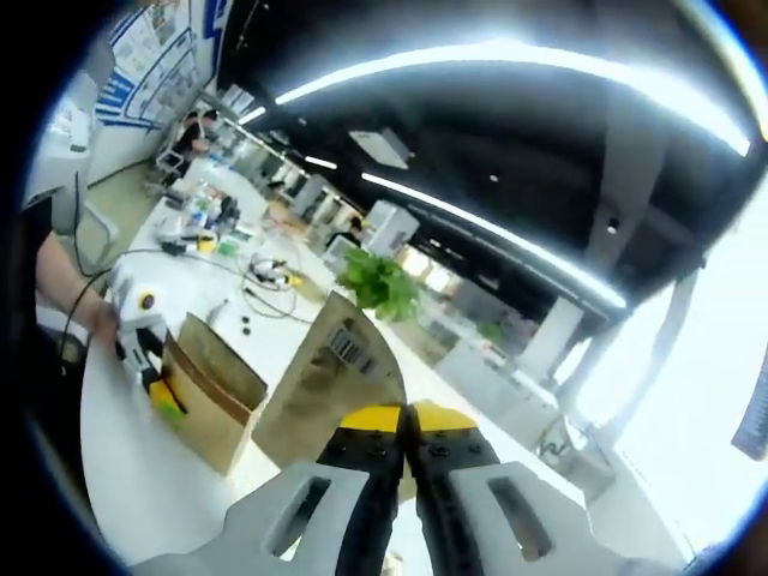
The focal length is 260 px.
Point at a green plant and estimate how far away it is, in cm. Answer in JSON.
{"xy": [382, 287], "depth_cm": 92.0}
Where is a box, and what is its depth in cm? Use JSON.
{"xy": [220, 390], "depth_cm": 16.7}
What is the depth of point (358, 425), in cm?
8.9
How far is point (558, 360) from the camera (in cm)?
463.4
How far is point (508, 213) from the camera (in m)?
3.586
